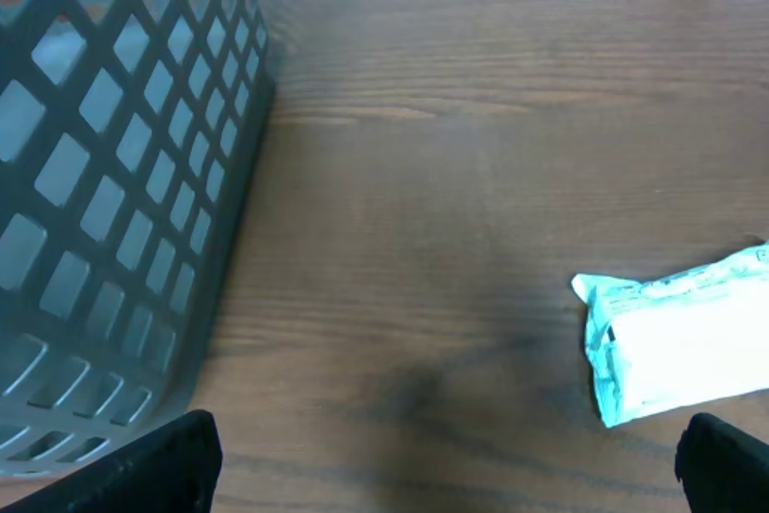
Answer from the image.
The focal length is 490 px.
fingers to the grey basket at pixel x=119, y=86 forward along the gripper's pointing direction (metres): 0.141
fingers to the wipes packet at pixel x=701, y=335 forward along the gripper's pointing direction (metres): 0.130
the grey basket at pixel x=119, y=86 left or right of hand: left
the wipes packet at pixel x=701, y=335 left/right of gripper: right
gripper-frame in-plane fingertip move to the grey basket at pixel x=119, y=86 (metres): 0.135 left, then 0.052 up
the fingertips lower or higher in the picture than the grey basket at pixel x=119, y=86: lower
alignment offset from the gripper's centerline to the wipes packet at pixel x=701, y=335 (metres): 0.127 right, then 0.063 down
